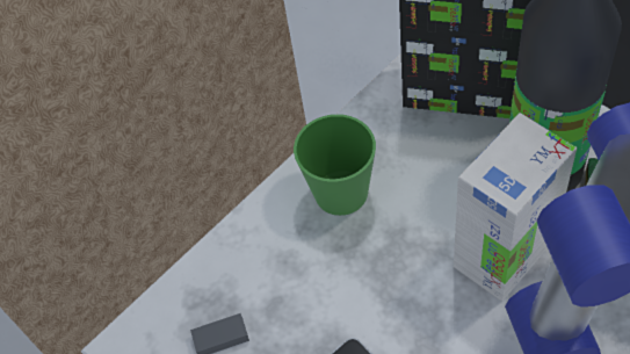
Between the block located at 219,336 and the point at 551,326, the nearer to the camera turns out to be the point at 551,326.
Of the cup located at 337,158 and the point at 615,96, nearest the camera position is the cup located at 337,158.
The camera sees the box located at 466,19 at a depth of 0.917 m.
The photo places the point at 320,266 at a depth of 0.957 m.
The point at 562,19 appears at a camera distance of 0.769 m.
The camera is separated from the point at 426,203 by 0.986 m.
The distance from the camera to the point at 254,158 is 1.643 m.
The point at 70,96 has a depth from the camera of 1.211 m.
